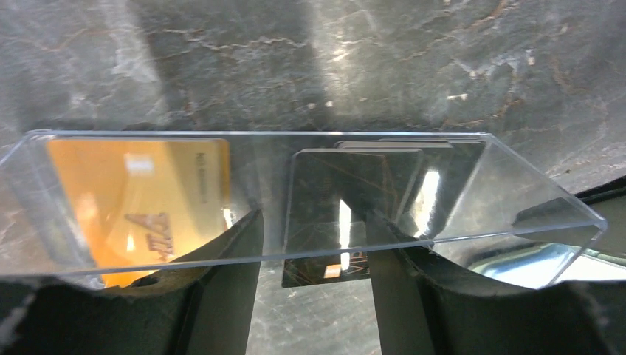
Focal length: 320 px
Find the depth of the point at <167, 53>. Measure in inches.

4 inches.

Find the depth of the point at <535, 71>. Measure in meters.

0.14 meters.

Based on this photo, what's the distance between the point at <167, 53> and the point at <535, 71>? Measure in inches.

6 inches.

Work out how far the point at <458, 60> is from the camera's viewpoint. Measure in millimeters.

128 millimeters.

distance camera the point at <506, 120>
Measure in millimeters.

154 millimeters.

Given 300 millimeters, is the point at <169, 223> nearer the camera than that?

Yes.

